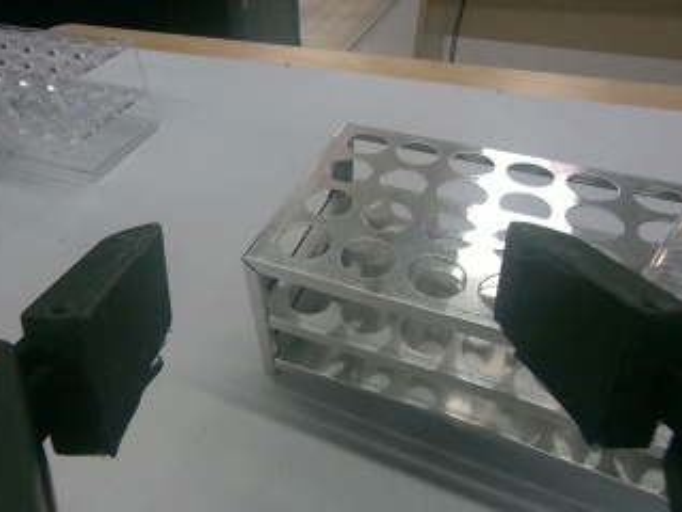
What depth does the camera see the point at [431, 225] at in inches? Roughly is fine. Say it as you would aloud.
seven inches
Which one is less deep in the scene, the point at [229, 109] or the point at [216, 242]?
the point at [216, 242]
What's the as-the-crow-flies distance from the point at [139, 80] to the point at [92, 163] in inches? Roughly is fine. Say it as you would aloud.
six inches
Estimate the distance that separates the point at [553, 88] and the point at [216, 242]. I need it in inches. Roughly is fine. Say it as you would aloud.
fourteen inches
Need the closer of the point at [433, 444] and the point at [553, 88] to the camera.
the point at [433, 444]
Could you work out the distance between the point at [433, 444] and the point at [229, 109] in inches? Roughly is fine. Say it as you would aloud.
twelve inches
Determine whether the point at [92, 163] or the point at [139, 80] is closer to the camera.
the point at [92, 163]
